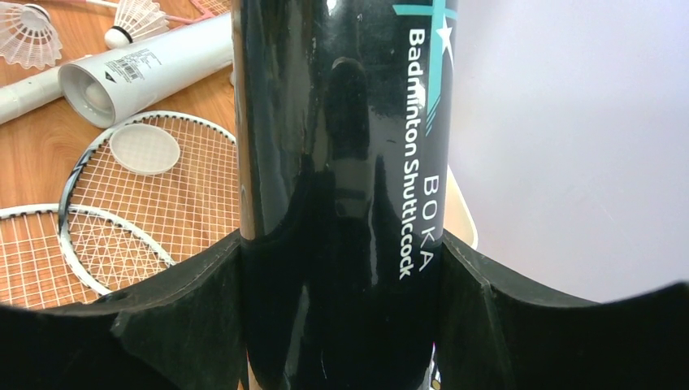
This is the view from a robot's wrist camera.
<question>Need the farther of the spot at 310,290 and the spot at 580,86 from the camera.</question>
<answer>The spot at 580,86.</answer>
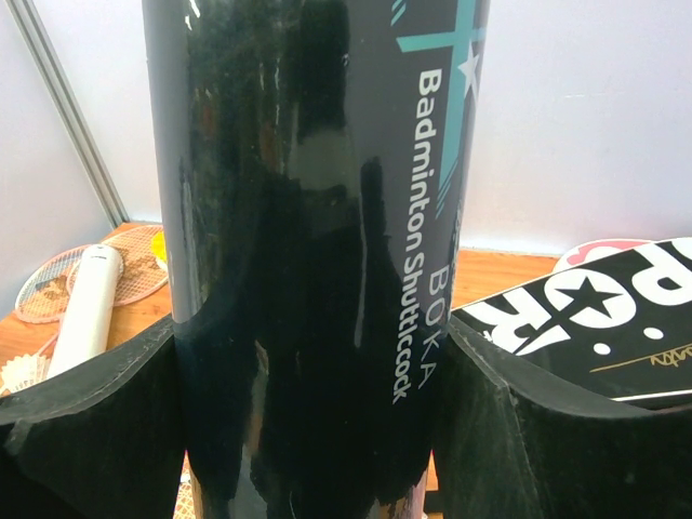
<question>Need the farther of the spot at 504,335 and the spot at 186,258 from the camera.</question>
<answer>The spot at 504,335.</answer>
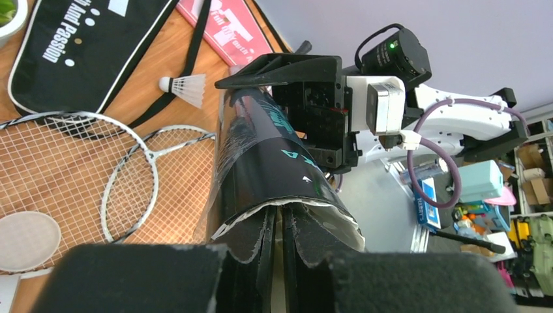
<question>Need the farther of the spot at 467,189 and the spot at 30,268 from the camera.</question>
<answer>The spot at 467,189.</answer>
